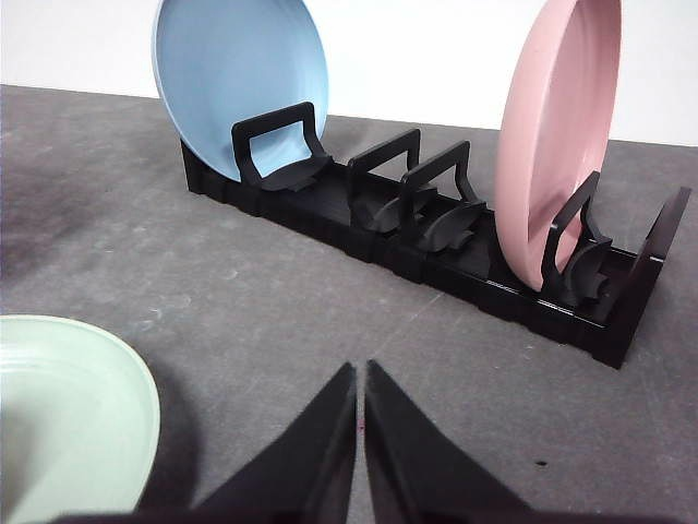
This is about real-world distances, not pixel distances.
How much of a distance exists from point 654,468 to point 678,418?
0.043 metres

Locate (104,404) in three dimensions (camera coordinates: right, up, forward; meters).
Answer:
(-0.130, -0.073, 0.253)

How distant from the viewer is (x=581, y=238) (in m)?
0.387

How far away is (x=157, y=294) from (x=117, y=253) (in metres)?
0.070

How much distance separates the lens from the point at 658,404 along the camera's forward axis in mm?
279

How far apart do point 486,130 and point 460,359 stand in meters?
0.468

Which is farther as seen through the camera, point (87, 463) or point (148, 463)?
point (87, 463)

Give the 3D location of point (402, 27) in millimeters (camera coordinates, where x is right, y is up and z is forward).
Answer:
(58, 305, 649)

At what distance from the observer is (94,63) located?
75.8 cm

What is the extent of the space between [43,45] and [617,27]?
2.628 feet

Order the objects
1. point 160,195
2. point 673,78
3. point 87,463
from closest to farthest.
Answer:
point 87,463, point 160,195, point 673,78

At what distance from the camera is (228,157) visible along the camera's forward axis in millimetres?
454

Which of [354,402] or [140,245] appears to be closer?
[354,402]

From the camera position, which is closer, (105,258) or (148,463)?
(148,463)

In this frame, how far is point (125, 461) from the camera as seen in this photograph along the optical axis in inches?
8.86

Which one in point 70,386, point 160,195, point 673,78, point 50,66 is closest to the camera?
point 70,386

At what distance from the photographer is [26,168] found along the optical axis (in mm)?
519

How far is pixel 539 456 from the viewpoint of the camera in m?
0.247

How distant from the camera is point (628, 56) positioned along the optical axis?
614mm

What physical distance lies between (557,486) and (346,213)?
11.24 inches

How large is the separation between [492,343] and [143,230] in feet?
0.979

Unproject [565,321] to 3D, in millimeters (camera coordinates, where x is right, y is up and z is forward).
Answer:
(131, -39, 314)

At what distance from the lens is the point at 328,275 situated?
1.231 ft
